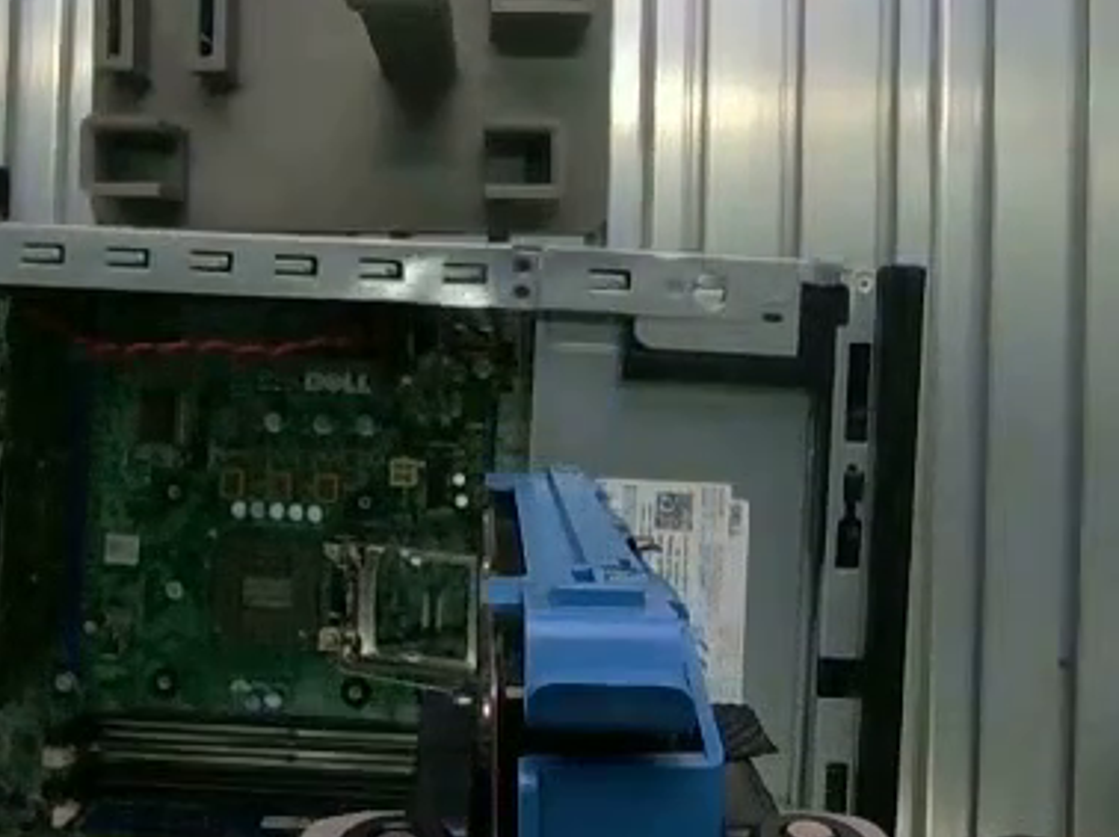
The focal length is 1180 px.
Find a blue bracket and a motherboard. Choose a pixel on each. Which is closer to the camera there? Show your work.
Blue bracket: pixel (620, 761), depth ≈ 12.1 cm
Motherboard: pixel (173, 569), depth ≈ 45.8 cm
Compare the depths: 12.1 < 45.8
Answer: blue bracket
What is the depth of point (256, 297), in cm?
30.9
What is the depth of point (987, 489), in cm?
48.4
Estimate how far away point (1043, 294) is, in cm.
48.6
